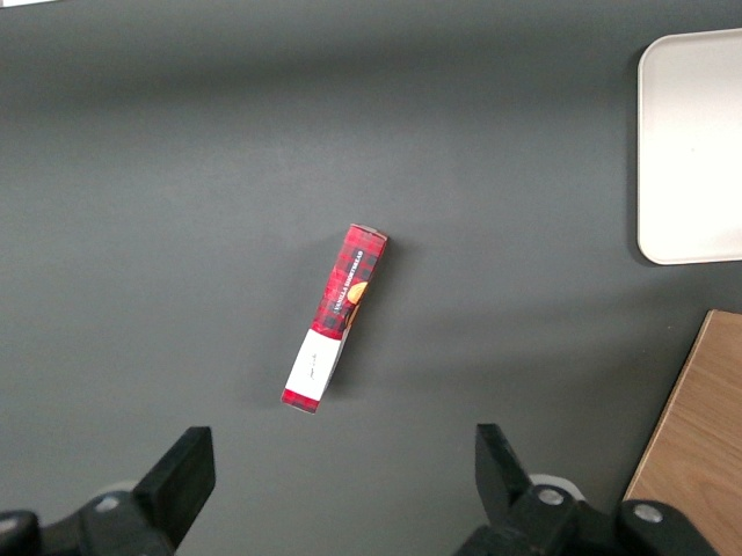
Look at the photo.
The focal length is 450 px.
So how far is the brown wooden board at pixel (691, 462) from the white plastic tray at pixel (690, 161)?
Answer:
354 millimeters
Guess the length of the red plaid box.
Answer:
216 millimeters
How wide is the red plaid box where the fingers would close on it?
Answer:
41 millimeters
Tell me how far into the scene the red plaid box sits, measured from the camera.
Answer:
476 millimeters
